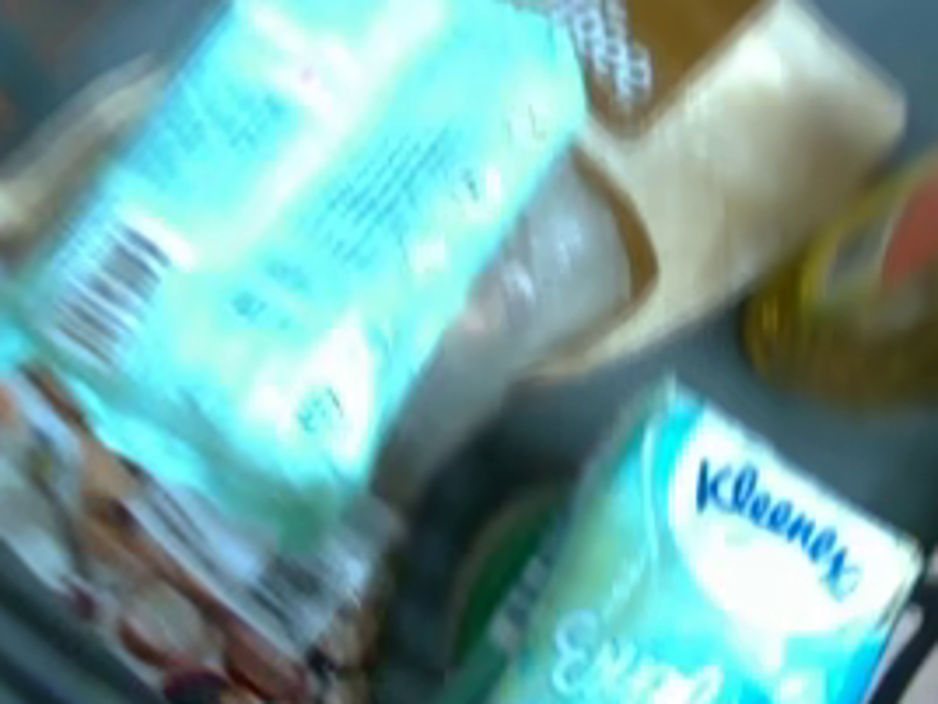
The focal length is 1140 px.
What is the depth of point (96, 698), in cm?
26.7
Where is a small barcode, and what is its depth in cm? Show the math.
Pixel: (106, 306)
Edges: (81, 343), (151, 239)
Span in the image = √((151 − 81)² + (343 − 239)²) = 125 px
Actual span ≈ 2.3 cm
Depth = focal length × actual span ÷ span in the image = 1140 × 2.3 ÷ 125 = 21.0 cm
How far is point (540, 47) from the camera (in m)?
0.243
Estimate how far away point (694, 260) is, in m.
0.267
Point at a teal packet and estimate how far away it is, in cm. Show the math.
Pixel: (232, 299)
Edges: (148, 120), (457, 312)
Span in the image = √((457 − 148)² + (312 − 120)²) = 364 px
Actual span ≈ 7.1 cm
Depth = focal length × actual span ÷ span in the image = 1140 × 7.1 ÷ 364 = 22.2 cm
